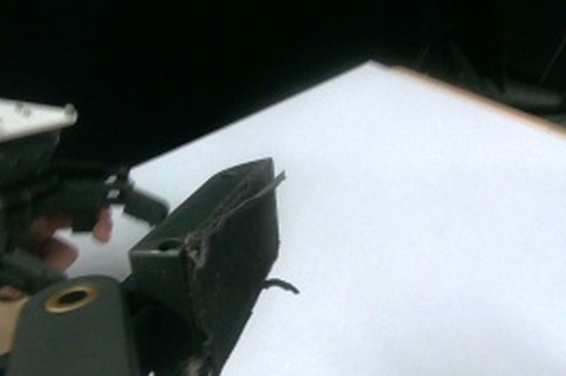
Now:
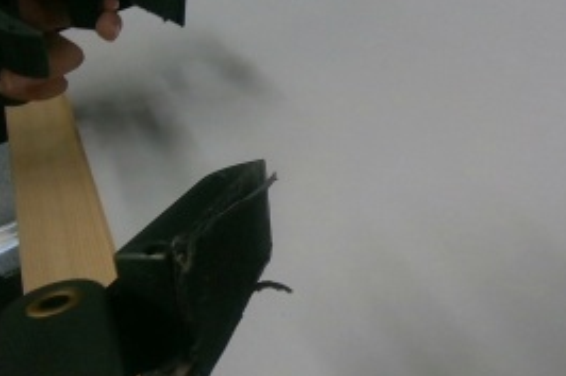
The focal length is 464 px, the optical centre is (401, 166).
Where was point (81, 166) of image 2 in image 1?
hidden
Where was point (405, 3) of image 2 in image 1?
[344, 177]
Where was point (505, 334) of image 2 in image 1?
out of view
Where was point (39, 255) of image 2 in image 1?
out of view
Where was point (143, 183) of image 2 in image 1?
hidden
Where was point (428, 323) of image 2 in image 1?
out of view
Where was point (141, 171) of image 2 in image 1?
hidden
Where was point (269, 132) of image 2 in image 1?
hidden
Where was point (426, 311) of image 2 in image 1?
out of view
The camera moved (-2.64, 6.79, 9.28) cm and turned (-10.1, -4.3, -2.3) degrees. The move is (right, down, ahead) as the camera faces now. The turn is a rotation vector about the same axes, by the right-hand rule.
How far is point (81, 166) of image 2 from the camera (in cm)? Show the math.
In image 1: hidden, so can't triangulate
Depth by eye: about 33.7 cm
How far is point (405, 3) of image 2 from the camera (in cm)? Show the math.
In image 1: (344, 177)
Lens distortion: small
Without the rotation = (344, 177) rotated by (10.1, 4.3, 2.3) degrees = (380, 93)
Parallax in y = 93 - 3 = 90 px
Pixels from centre = 93 - 166 = -73 px
Depth = (focal length * move down - pixels from centre * move ahead) / parallax = (464 * 6.79 - (-73) * 9.28) / 90 = (3150.56 - (-677.44)) / 90 = 3828 / 90 = 42.5 cm
